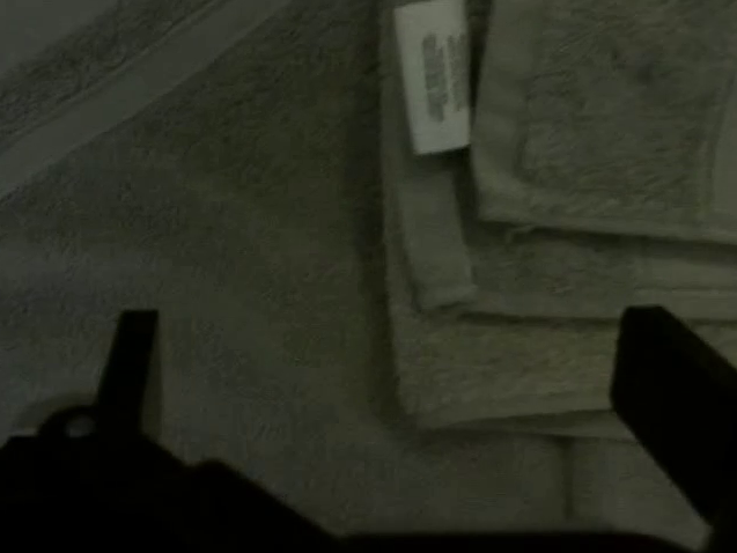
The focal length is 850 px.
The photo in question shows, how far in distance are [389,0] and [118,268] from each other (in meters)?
0.117

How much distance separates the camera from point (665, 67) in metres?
0.259

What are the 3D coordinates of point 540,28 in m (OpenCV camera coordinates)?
(0.048, -0.071, 0.249)

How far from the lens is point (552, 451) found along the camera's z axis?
27.4 centimetres

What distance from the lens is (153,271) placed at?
0.861ft

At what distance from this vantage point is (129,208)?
0.261 m

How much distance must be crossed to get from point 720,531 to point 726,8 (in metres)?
0.205

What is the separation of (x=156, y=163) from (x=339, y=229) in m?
0.062

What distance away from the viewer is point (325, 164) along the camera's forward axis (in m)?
0.267

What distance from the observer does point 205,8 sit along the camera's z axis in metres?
0.257

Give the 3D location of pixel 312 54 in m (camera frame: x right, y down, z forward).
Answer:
(-0.017, -0.069, 0.261)

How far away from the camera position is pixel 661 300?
10.55 inches

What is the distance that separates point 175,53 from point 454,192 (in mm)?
97

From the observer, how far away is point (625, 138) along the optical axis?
261 millimetres

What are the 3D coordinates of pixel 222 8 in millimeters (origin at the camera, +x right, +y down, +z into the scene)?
(-45, -84, 257)

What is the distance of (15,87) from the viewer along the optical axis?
0.254 meters

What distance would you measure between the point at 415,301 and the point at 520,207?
0.136 ft

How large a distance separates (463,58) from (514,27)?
1.6 cm
